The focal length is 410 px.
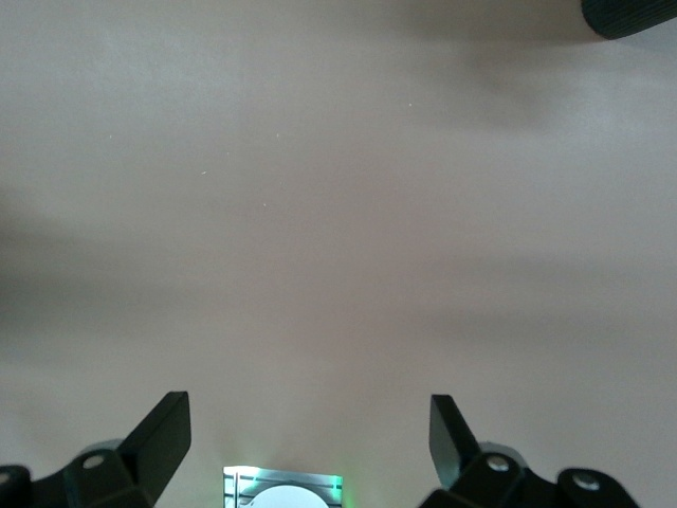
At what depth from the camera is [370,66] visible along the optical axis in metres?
0.51

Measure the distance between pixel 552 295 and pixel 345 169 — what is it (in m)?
0.34

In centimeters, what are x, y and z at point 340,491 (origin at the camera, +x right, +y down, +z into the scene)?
(-0.2, 39.5, 68.0)

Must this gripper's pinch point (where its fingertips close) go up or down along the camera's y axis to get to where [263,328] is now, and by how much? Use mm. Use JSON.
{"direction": "down", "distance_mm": 48}

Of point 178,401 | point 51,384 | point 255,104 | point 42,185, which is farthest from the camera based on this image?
point 51,384

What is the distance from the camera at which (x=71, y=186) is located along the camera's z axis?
0.56 meters

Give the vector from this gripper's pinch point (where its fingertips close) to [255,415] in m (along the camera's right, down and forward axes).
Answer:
(-0.125, 0.193, 0.482)

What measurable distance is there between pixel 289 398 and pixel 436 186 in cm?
38.7

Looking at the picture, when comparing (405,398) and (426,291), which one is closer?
(426,291)

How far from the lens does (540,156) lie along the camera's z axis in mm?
528

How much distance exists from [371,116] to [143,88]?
0.30 metres

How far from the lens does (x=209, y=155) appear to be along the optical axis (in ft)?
1.78

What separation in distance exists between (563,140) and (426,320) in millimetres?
299

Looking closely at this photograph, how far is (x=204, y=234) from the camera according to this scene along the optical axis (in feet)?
1.87

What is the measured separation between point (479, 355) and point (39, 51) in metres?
0.72

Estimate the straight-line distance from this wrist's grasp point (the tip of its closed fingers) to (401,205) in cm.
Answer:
41.8

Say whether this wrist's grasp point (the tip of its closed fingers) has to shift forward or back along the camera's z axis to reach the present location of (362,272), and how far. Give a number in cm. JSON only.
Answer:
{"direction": "forward", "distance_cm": 41.4}

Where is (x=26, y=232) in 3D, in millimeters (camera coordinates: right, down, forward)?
(-449, -33, 579)

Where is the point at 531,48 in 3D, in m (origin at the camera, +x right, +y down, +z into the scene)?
(0.232, -0.253, 0.495)

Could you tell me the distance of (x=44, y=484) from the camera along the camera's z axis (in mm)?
105

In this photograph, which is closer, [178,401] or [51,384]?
[178,401]

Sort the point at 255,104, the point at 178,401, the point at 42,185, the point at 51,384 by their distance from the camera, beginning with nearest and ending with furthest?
the point at 178,401 < the point at 255,104 < the point at 42,185 < the point at 51,384

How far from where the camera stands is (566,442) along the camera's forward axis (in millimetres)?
638

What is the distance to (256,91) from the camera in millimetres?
519

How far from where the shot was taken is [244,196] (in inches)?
21.86

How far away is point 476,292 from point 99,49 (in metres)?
0.59
